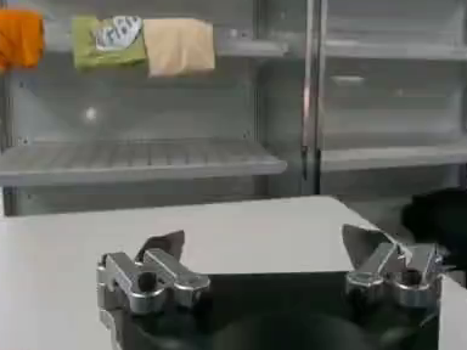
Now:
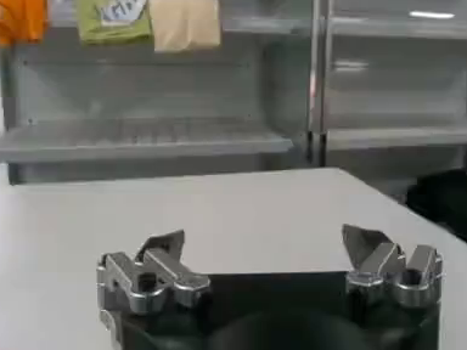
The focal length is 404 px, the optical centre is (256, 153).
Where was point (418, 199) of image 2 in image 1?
[413, 219]
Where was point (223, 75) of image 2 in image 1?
[218, 96]
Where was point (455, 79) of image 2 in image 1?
[448, 98]
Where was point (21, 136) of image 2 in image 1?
[16, 159]
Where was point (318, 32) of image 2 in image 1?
[311, 55]
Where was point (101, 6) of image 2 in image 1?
[96, 32]
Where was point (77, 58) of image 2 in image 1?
[73, 80]
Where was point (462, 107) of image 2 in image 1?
[456, 126]
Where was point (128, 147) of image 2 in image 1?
[123, 170]
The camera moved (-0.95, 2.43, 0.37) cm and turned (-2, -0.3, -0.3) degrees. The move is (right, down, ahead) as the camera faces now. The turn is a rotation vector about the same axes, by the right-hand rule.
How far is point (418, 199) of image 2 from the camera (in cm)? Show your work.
In image 1: (413, 219)
Lens distortion: small
Corrected for the turn = (413, 219) rotated by (2, 0.3, 0.3) degrees = (414, 206)
Shift in y = 206 - 199 = 7 px, too small to triangulate
Estimated depth ≈ 159.4 cm
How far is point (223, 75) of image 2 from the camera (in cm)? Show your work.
In image 1: (218, 96)
Lens distortion: small
Corrected for the turn = (218, 96) rotated by (2, 0.3, 0.3) degrees = (220, 81)
Shift in y = 81 - 75 = 6 px, too small to triangulate
Estimated depth ≈ 156.9 cm
